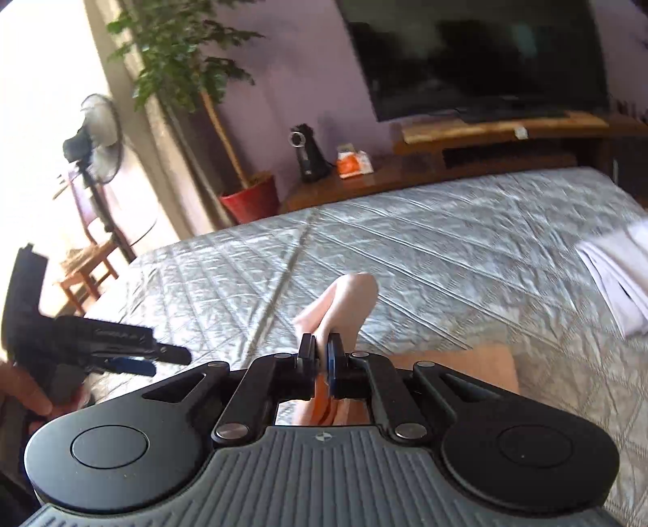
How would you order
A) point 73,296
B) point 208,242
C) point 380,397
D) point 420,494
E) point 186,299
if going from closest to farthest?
point 420,494
point 380,397
point 186,299
point 208,242
point 73,296

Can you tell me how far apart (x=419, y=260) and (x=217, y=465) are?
365mm

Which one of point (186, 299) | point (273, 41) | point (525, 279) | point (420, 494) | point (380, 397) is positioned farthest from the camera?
point (273, 41)

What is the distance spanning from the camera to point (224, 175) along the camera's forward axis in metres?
1.43

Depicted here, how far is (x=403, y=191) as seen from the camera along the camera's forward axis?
0.55 meters

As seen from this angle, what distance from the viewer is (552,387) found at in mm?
181

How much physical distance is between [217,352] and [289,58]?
4.383ft

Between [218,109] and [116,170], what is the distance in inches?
23.70

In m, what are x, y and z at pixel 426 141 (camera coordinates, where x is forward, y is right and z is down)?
(0.873, 0.332, -0.421)

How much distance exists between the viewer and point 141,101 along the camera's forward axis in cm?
81.9

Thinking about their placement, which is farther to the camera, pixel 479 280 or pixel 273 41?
pixel 273 41

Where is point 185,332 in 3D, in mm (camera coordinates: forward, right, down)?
(419, -208, 91)

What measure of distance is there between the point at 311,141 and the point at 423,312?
107.2 centimetres

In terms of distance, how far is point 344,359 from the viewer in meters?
0.10

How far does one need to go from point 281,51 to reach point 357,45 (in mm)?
475

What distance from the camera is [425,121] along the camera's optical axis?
100.3 centimetres

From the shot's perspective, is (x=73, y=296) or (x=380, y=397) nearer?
(x=380, y=397)

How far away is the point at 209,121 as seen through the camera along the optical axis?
1.28 metres

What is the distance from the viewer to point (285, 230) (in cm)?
58.1

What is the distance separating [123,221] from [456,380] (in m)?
1.68

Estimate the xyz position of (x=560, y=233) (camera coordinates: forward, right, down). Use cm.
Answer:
(31.2, 31.8, -5.2)

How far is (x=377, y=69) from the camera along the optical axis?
88.9 centimetres
